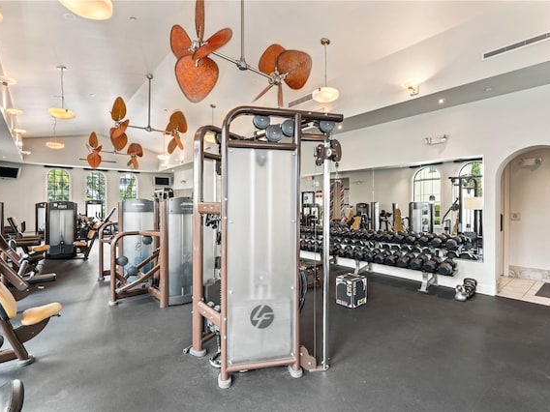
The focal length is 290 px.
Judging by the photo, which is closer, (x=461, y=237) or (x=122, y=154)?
(x=461, y=237)

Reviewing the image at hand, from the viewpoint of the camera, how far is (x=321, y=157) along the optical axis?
97.7 inches

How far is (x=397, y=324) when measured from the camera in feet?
11.4

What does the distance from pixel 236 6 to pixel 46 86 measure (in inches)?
238

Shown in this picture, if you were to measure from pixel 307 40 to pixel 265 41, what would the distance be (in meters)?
0.79

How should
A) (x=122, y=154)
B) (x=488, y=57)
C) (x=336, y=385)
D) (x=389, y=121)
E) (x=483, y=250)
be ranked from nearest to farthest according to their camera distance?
(x=336, y=385), (x=488, y=57), (x=483, y=250), (x=389, y=121), (x=122, y=154)

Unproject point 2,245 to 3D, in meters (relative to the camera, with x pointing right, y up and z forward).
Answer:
(-2.49, -0.36, 2.73)

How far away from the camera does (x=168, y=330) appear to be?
3.36 metres

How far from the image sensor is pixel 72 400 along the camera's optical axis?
216 cm

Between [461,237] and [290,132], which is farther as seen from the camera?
[461,237]

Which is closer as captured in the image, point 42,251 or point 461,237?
point 461,237

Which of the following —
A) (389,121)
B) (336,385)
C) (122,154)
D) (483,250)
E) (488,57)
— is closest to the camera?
(336,385)

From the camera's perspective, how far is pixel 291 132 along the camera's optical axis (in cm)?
245

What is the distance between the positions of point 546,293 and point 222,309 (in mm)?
5361

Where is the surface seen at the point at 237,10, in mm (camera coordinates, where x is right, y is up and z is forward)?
(-597, 3180, 4736)

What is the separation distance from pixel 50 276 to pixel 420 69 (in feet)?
23.1

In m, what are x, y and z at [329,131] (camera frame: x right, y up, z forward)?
(0.47, 0.64, 2.47)

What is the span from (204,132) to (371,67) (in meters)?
4.32

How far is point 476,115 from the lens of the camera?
4.87 metres

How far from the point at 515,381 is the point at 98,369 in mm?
3505

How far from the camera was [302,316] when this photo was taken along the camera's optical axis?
3.81m

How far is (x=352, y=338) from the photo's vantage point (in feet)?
10.3

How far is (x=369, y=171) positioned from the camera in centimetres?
664
